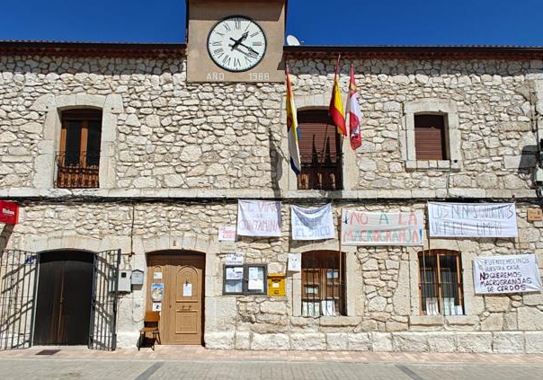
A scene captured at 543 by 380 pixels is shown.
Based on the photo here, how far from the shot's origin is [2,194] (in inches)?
312

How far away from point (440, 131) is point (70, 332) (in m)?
7.69

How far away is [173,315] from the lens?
7.97 meters

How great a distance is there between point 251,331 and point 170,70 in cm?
501

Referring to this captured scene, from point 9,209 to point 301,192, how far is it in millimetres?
5037

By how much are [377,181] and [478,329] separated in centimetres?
309

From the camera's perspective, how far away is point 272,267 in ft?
25.9

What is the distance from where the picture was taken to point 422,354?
752cm

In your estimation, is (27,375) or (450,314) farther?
(450,314)

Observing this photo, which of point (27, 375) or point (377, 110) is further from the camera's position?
point (377, 110)

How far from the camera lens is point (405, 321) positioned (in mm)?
7745

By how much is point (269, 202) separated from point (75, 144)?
3.81m

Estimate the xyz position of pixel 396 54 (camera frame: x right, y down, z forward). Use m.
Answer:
(2.37, -2.58, 8.42)

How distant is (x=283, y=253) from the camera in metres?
7.92

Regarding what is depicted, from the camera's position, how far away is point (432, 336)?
302 inches

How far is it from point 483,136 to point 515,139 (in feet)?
1.96

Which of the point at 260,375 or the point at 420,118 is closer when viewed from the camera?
the point at 260,375

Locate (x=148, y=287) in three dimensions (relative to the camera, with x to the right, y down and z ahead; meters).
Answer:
(-2.19, 1.73, 7.97)

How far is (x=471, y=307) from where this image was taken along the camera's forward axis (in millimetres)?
7805

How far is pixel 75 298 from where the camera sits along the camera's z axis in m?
7.90

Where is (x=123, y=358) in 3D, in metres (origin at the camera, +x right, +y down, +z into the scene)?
(-2.32, 2.65, 7.03)
